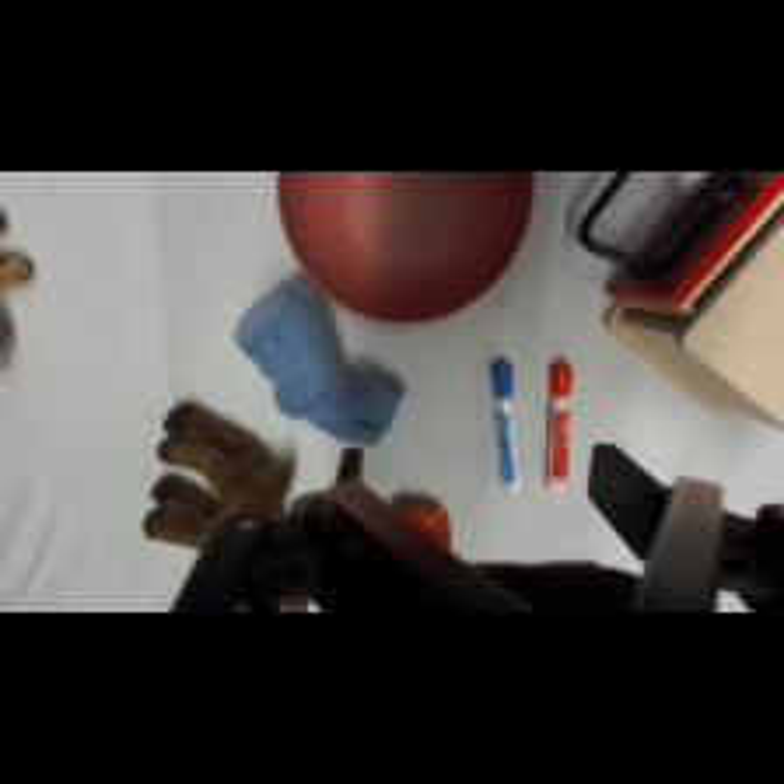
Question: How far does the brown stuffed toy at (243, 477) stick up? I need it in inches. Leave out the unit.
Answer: 2.0

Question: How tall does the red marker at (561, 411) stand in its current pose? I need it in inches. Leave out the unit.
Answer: 0.7

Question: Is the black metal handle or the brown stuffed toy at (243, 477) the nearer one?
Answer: black metal handle

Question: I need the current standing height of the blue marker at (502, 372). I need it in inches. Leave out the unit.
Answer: 0.6

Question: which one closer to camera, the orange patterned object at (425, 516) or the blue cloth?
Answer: blue cloth

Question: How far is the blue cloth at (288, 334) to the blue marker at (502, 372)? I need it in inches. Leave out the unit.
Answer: 7.2

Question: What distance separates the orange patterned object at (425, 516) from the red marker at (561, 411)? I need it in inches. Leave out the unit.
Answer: 6.1

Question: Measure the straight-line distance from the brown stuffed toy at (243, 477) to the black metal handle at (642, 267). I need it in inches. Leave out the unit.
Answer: 13.9

